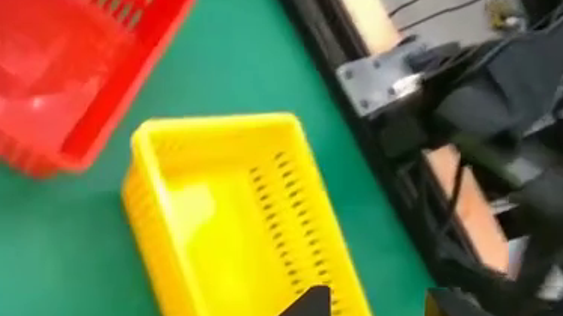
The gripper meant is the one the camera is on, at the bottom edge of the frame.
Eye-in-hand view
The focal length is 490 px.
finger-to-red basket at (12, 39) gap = 28.7 centimetres.
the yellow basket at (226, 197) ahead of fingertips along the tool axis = 23.2 centimetres.
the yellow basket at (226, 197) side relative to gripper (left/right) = Left.
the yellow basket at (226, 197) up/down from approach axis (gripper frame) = Down: 4.3 centimetres.
